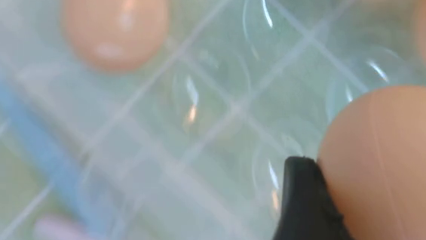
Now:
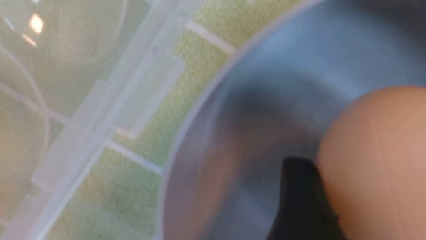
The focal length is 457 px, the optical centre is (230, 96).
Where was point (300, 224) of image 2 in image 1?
on the gripper
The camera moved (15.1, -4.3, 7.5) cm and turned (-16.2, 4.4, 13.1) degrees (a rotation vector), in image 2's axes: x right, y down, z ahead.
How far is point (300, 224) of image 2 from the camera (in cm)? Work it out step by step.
Match in image 1: it moves with the camera, so can't triangulate
Estimated depth ≈ 7.9 cm
